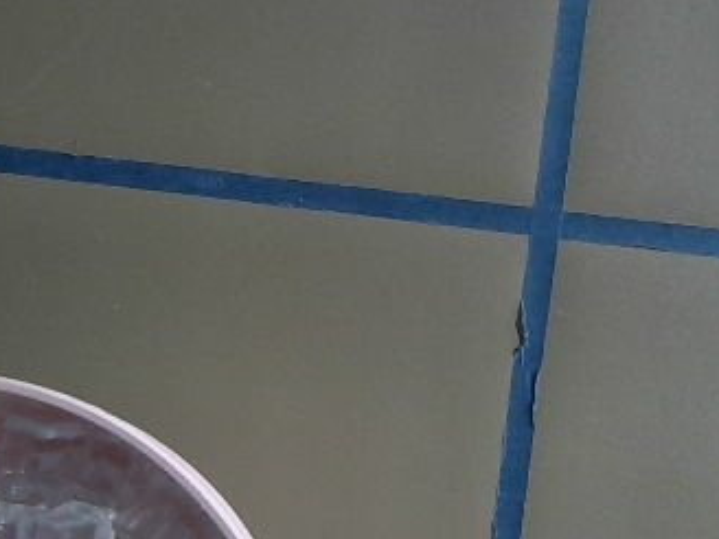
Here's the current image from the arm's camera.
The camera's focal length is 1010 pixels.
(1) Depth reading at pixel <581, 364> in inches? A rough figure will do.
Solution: 14
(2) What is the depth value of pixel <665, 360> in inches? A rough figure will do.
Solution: 14
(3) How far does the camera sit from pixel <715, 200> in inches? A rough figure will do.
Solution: 14
